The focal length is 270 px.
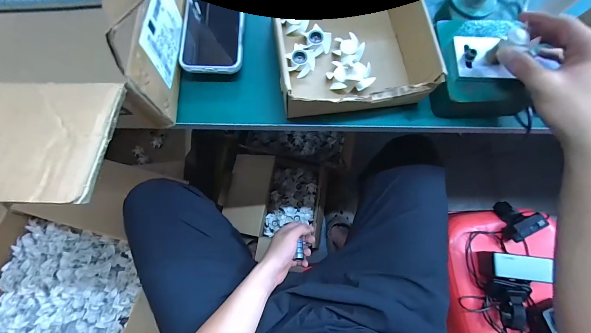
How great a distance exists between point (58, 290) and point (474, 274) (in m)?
1.020

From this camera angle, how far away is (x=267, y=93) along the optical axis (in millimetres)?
396

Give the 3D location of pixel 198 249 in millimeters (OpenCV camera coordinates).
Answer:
(-180, 154, 494)

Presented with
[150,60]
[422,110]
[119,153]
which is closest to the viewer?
[150,60]

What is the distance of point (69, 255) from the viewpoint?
70.5cm

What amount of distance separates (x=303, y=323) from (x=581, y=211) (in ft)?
1.279

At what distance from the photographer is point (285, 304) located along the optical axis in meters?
0.446

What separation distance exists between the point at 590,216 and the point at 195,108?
0.490 meters

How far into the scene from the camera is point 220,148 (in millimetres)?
1067

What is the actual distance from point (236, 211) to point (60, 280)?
48.6 cm

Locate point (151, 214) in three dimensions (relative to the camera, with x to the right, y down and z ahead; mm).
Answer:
(-270, 90, 500)

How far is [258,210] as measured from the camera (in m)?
0.874

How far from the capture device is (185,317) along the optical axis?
1.465 ft

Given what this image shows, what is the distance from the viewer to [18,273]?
706 millimetres

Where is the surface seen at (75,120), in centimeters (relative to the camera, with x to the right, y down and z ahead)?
(-19.1, -4.0, 23.1)

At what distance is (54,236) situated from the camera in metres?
0.719

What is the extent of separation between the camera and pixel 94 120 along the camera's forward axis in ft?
0.765

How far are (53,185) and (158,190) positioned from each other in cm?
33.5

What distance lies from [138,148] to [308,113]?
0.945 meters

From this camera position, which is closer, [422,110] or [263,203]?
[422,110]

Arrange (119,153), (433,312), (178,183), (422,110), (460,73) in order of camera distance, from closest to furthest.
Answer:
(460,73) → (422,110) → (433,312) → (178,183) → (119,153)

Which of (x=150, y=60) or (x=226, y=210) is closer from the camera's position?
(x=150, y=60)
